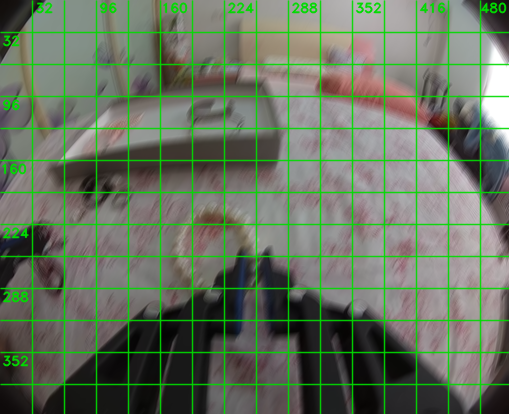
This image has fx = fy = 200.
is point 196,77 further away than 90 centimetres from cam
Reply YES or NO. YES.
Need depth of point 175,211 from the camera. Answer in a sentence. The camera is separated from point 175,211 by 15.4 centimetres.
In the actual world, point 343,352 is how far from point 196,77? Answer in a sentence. The straight-line distance between point 343,352 and point 196,77 is 205.7 centimetres.
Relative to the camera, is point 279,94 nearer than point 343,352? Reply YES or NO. NO.
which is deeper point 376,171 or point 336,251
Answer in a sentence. As for point 376,171 and point 336,251, the farther away is point 376,171.
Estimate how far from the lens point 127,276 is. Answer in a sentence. From the viewpoint of this photo, point 127,276 is 11.6 centimetres away.
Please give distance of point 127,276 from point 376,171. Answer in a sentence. The actual distance between point 127,276 and point 376,171 is close to 26.4 centimetres.
